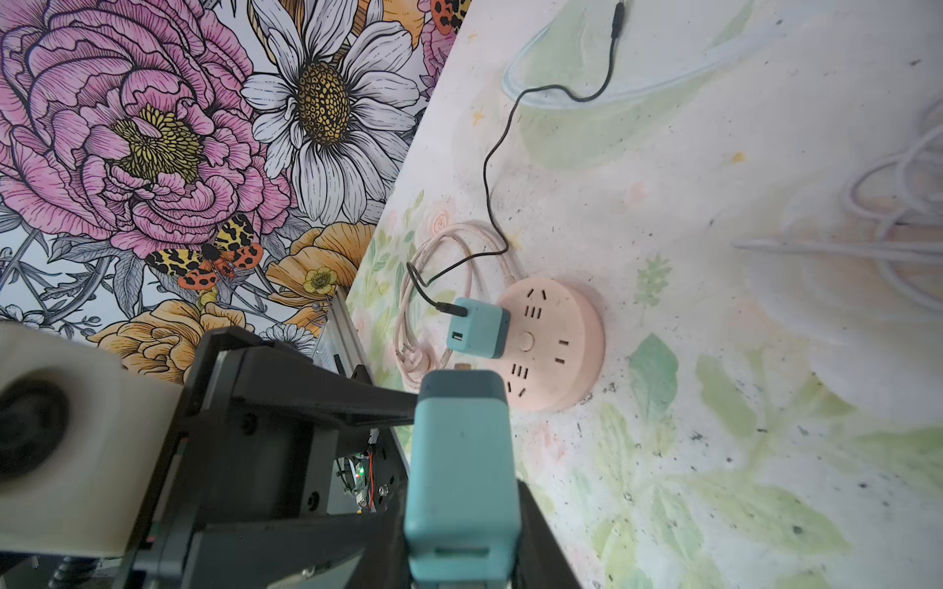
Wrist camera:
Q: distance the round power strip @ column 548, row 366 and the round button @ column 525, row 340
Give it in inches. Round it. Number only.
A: 1
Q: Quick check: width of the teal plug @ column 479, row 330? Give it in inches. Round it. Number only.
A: 2
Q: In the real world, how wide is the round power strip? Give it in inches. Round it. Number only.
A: 3
